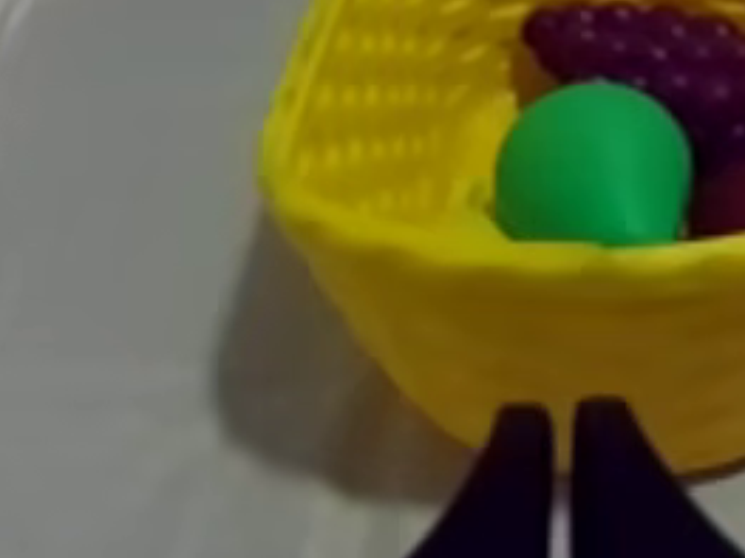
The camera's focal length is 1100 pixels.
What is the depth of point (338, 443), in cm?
33.9
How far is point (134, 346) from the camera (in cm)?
38.4
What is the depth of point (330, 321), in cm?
38.2
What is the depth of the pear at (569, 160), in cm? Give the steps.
Actual size ≈ 6.1 cm
Endpoints: (498, 158), (691, 166)
Apparent size = √((691 - 498)² + (166 - 158)²) = 193 px
Depth = focal length · actual size / apparent size = 1100 · 6.1 / 193 = 34.8 cm
